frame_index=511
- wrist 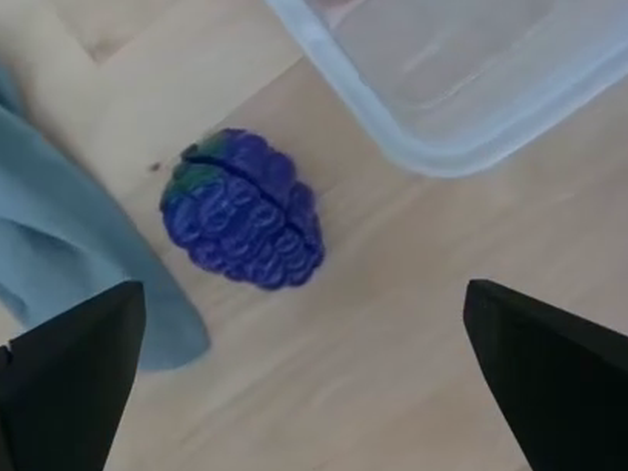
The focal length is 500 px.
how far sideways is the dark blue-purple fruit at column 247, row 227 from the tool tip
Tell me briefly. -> 1.6 cm to the left or so.
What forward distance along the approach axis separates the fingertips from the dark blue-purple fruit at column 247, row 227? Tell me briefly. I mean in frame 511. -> About 5.0 cm along the axis.
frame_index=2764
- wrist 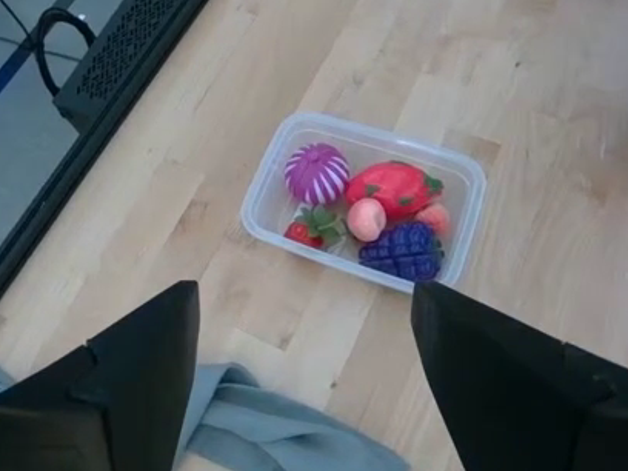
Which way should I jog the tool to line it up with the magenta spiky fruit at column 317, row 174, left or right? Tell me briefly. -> right
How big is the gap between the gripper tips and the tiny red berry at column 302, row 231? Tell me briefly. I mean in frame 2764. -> My estimate: 29.5 cm.
